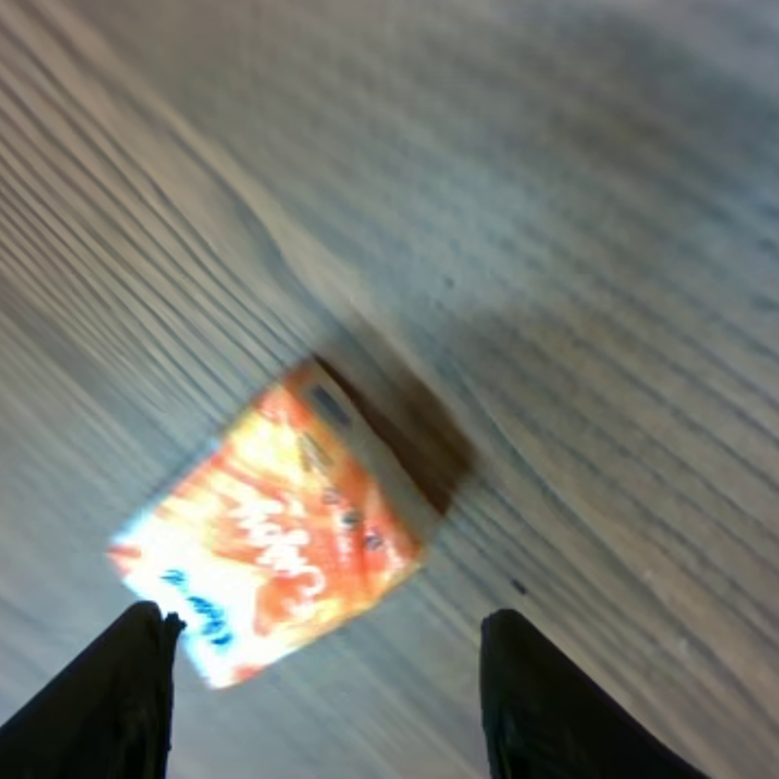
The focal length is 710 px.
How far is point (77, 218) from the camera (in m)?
0.192
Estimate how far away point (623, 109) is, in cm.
14.6
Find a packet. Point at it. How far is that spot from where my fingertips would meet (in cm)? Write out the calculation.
Where the fingertips would meet: at (342, 643), depth ≈ 9.5 cm
Packet: at (270, 549), depth ≈ 16.9 cm
Forward = object depth - fingertip depth = 16.9 - 9.5 = 7.4 cm
Right of the fingertips ≈ -1.7 cm
Down from the fingertips ≈ 0.5 cm
Total distance = √(forward² + right² + down²) = √(7.4² + (-1.7)² + 0.5²) = 7.6 cm
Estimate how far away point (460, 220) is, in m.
0.162
